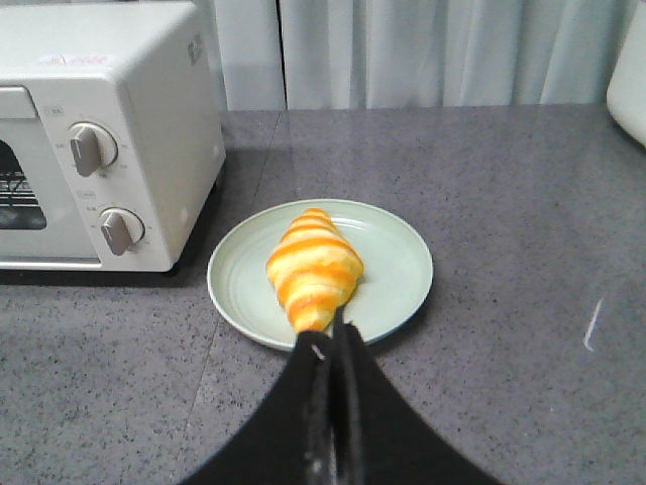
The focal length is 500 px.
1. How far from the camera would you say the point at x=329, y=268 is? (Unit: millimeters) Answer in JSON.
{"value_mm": 407}
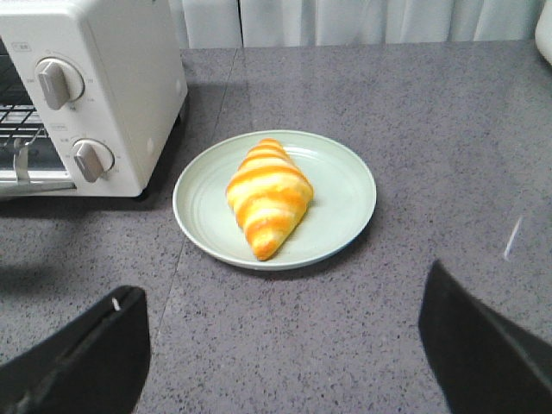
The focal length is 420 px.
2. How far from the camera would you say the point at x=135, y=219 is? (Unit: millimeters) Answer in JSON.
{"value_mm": 432}
